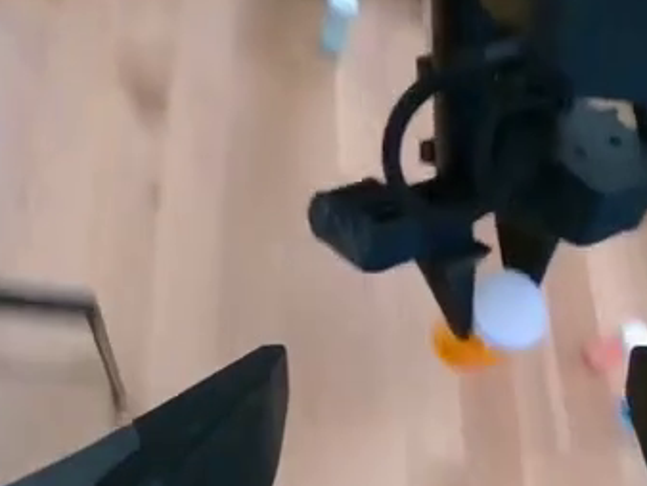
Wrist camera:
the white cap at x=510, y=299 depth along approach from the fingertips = 22 centimeters.
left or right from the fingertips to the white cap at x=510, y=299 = Right.
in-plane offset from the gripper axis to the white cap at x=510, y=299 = Right by 6 centimeters and down by 8 centimeters.
